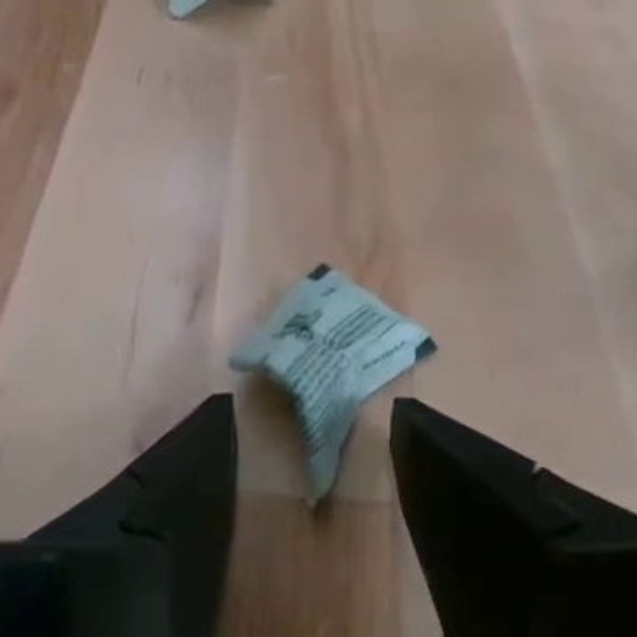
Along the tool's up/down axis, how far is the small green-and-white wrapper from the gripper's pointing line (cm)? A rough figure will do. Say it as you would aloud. One centimetre up.
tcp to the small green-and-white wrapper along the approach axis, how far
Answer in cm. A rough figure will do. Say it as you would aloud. One centimetre.
